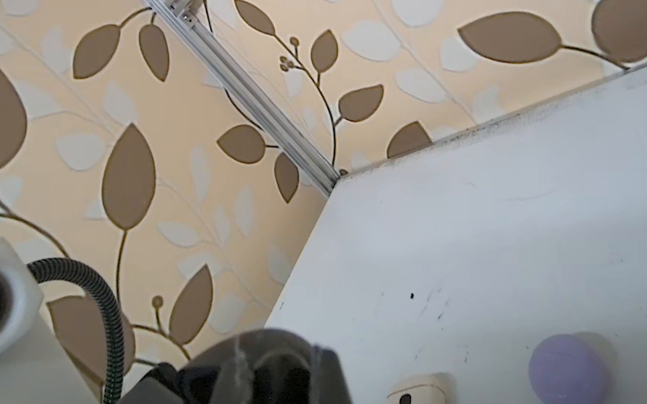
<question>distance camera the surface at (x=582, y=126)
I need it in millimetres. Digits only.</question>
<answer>542</answer>
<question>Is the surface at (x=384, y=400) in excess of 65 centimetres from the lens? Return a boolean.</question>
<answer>false</answer>
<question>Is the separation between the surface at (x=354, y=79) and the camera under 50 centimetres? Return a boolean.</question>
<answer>false</answer>
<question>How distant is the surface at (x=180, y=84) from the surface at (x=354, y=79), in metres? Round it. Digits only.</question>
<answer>0.30</answer>
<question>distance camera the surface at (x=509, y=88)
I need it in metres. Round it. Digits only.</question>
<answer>0.65</answer>
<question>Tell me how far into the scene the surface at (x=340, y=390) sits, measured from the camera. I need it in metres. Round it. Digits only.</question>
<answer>0.09</answer>
